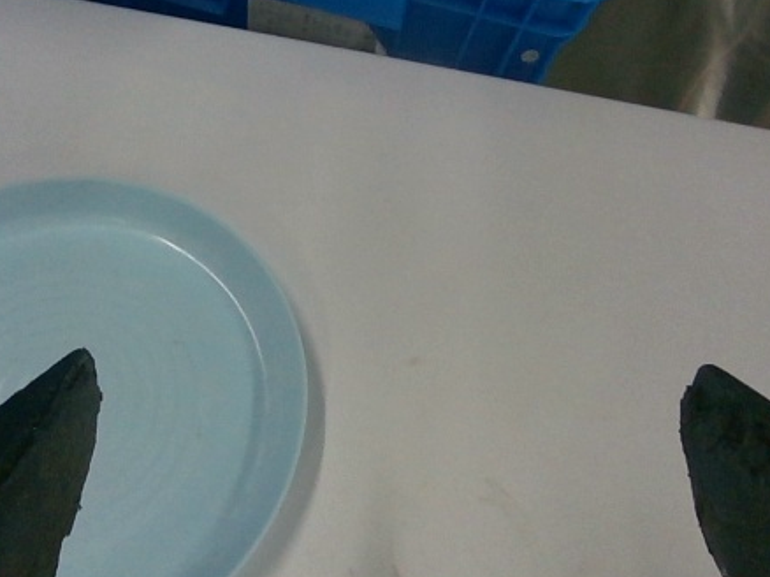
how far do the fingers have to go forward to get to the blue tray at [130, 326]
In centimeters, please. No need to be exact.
14 centimeters

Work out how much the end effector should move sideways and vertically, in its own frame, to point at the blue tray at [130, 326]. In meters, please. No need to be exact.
0.09 meters left, 0.11 meters down

